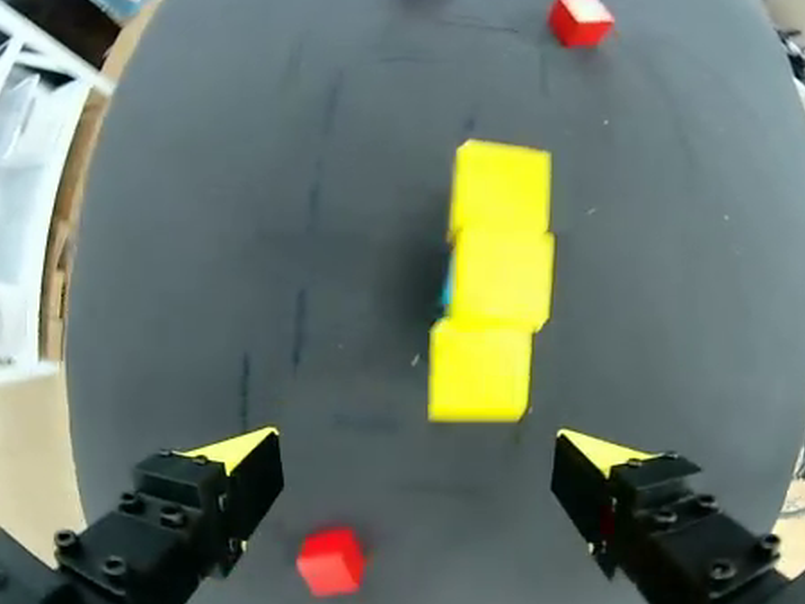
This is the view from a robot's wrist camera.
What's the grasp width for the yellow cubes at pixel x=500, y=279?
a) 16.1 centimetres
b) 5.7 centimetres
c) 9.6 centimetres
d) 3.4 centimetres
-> d) 3.4 centimetres
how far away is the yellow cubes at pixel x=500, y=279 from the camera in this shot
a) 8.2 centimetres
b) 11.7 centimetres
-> b) 11.7 centimetres
